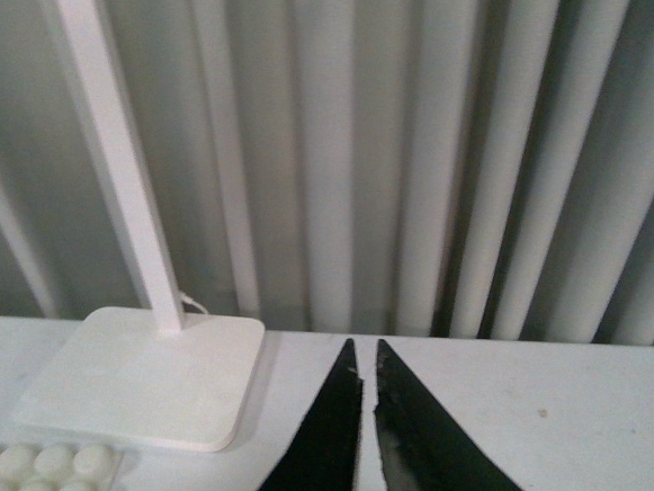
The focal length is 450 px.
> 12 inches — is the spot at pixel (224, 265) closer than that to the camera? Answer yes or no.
no
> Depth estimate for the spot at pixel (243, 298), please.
22.1 inches
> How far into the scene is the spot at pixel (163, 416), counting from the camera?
16.2 inches
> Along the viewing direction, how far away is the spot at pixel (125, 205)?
16.1 inches
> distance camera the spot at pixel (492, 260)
19.1 inches
